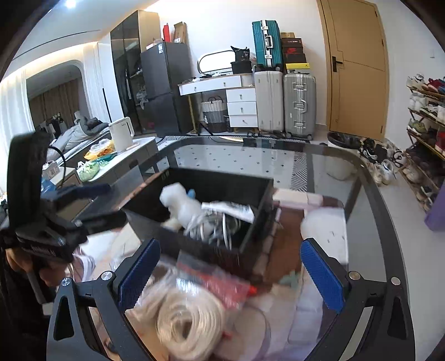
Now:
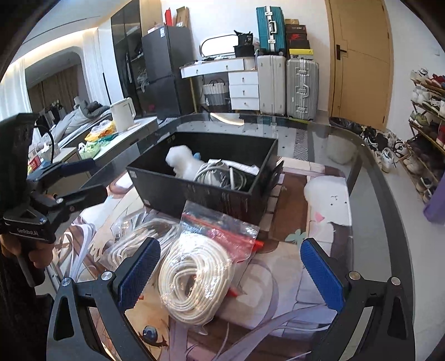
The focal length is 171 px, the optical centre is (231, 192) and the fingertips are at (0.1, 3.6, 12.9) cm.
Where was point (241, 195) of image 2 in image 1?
[232, 254]
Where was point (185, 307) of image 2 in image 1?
[182, 348]
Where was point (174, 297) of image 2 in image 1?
[172, 339]
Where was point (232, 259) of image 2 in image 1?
[226, 308]
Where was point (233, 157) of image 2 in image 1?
[228, 196]
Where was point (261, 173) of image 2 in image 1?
[255, 223]
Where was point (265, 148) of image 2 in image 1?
[261, 188]
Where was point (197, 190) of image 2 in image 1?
[190, 243]
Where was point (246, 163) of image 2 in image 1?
[242, 202]
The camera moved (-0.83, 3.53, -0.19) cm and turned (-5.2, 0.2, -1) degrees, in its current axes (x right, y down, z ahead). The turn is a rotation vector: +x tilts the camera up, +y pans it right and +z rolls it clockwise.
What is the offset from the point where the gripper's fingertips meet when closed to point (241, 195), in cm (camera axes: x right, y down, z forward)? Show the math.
Match in image 1: (232, 254)
Lens distortion: small
Corrected for the turn = (232, 254) rotated by (5.2, -0.2, 1) degrees = (230, 237)
Disparity in y = 237 - 195 = 42 px
Pixels from centre = 237 - 192 = 45 px
Depth = (focal length × move down - pixels from centre × move ahead) / disparity = (171 × 3.53 - 45 × (-0.19)) / 42 = (603.63 - (-8.55)) / 42 = 612.18 / 42 = 14.6 cm
Right of the camera = (x - centre x) × depth / focal length = (241 - 231) × 14.6 / 171 = 0.9 cm
Down from the camera = (y - centre y) × depth / focal length = (195 - 192) × 14.6 / 171 = 0.3 cm
Offset = (right, down, depth) - fingertips = (0.9, 0.3, 14.6) - (0.1, 3.6, 12.9) = (0.8, -3.3, 1.7) cm
Would the fingertips close on that exact spot? no
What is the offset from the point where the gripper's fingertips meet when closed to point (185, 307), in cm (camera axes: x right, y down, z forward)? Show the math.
Match in image 1: (182, 348)
Lens distortion: too large to triangulate
Estimated depth ≈ 11.0 cm
Right of the camera ≈ -3.7 cm
Down from the camera ≈ 9.1 cm
Offset = (right, down, depth) - fingertips = (-3.7, 9.1, 11.0) - (0.1, 3.6, 12.9) = (-3.8, 5.5, -1.9) cm
Would the fingertips close on that exact spot? no
